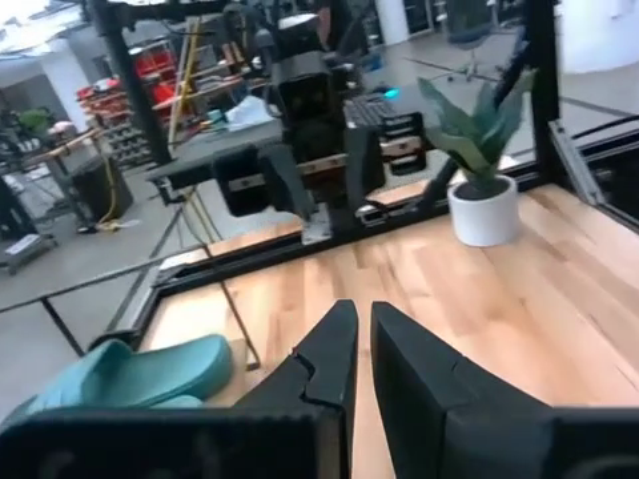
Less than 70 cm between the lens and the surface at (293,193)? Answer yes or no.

Yes.

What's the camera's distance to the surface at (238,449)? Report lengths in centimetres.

3.5

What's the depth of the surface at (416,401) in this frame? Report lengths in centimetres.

6.7

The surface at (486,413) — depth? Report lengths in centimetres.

5.5

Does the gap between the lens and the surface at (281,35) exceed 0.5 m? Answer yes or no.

No.

